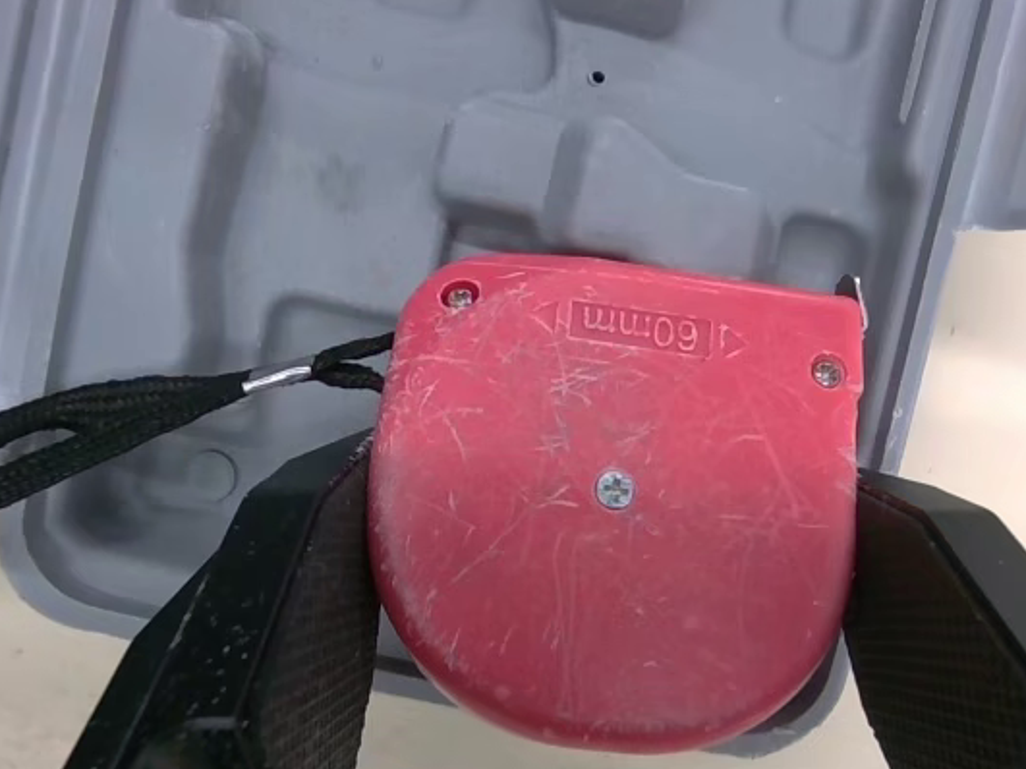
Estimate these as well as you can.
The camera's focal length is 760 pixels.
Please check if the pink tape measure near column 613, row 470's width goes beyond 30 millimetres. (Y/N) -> Y
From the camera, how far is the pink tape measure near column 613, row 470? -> approx. 86 millimetres
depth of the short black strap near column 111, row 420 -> approx. 96 millimetres
